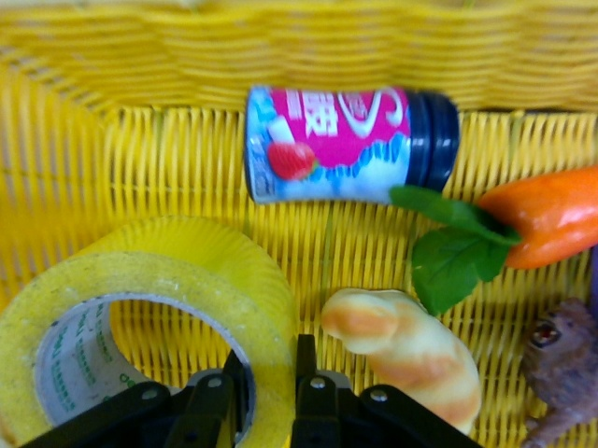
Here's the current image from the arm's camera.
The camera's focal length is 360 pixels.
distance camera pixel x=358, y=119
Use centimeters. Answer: 13.3 centimeters or so.
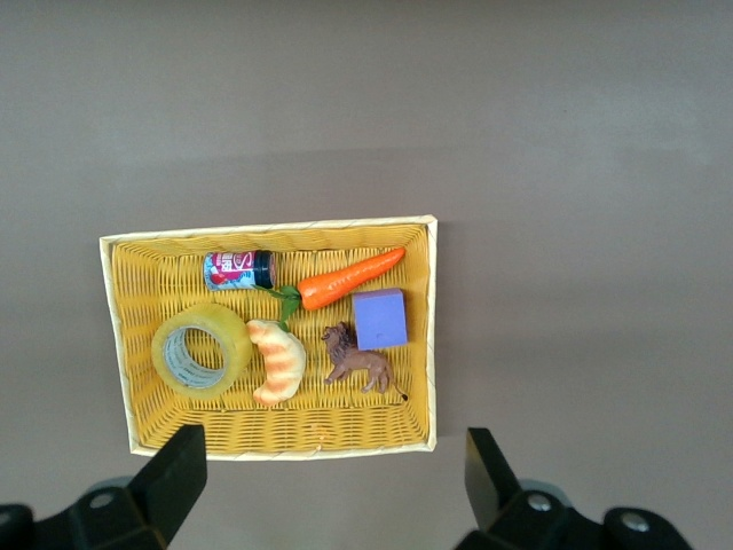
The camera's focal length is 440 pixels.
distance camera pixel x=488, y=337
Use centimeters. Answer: 59.6 centimeters or so.
